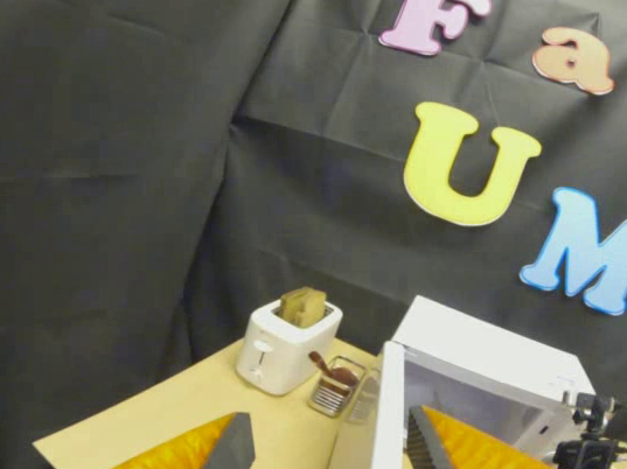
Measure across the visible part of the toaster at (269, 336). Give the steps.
Actual size ≈ 14.2 cm
Edge pixels: (246, 326), (311, 354)
Size in pixels = sqrt((311 - 246)^2 + (354 - 326)^2) = 71 px
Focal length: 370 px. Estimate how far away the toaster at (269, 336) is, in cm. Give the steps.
Depth = focal length * actual size / size in pixels = 370 * 14.2 / 71 = 74.0 cm
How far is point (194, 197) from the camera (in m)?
1.004
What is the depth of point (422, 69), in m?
0.944
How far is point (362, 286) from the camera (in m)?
1.050
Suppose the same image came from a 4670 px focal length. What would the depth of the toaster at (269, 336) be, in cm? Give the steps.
Depth = focal length * actual size / size in pixels = 4670 * 14.2 / 71 = 934.0 cm
